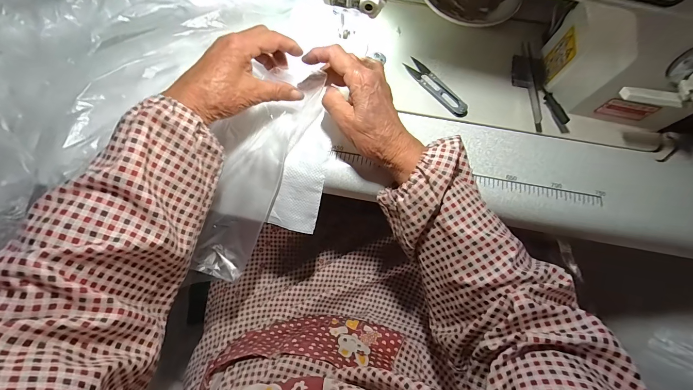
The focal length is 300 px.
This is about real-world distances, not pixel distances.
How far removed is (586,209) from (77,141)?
0.518 m

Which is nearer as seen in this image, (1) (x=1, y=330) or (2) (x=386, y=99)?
(1) (x=1, y=330)

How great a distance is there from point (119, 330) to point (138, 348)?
31 millimetres

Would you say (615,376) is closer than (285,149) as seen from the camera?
Yes

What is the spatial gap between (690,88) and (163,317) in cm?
54.6

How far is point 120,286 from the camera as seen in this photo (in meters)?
0.243

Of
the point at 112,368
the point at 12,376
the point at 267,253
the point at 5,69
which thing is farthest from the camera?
the point at 267,253

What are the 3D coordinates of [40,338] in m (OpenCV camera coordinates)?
(-0.200, 0.094, 0.193)

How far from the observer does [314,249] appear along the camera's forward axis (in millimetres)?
558

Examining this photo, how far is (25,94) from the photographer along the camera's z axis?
0.957 feet

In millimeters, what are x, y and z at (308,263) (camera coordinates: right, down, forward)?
(-66, 120, 516)

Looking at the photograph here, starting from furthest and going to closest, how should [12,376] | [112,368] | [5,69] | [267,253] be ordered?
[267,253] > [5,69] > [112,368] > [12,376]

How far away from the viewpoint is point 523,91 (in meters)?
0.374

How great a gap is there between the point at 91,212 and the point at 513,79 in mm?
468

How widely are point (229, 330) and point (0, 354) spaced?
28.7 centimetres

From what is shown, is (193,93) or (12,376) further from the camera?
(193,93)

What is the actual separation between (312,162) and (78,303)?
0.764 feet

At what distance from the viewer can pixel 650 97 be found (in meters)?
0.290

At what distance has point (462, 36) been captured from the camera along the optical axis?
399mm

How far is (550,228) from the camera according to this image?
340 millimetres

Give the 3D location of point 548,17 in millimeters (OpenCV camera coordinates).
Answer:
(269, -236, 393)

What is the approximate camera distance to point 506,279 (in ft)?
0.883

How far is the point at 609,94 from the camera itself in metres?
0.326
